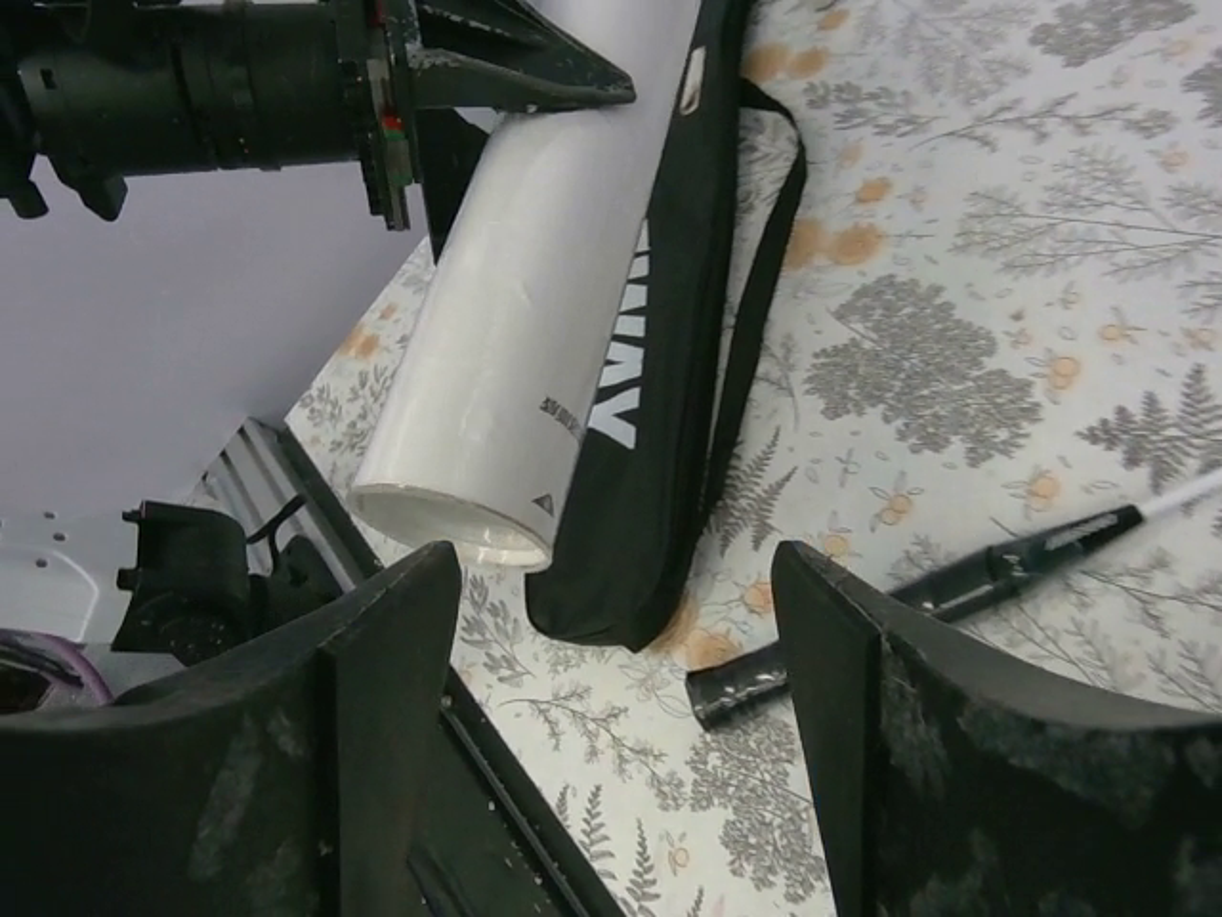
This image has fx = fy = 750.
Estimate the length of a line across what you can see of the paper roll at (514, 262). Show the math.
Physical size ≈ 6.3 cm
Edge pixels: (447, 244), (624, 293)
Size in the image = √((624 - 447)² + (293 - 244)²) = 184 px
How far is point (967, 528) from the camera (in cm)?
33.4
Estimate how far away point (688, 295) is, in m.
0.474
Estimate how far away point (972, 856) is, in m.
0.066
